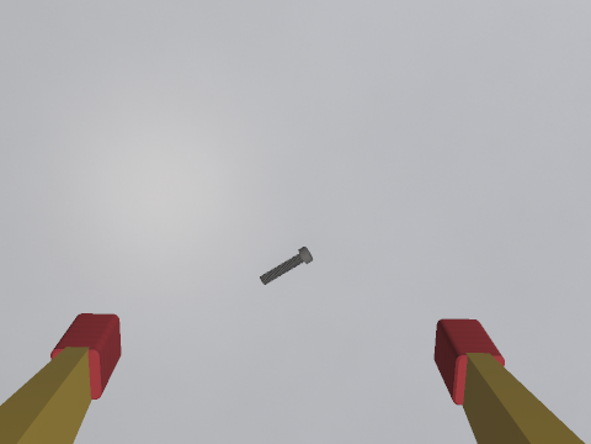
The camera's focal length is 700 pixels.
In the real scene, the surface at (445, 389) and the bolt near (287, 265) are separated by 0.083 m, point to point.
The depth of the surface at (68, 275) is 0.258 m.
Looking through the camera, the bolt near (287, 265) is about 0.256 m away.
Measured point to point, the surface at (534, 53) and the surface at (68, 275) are 0.185 m apart.
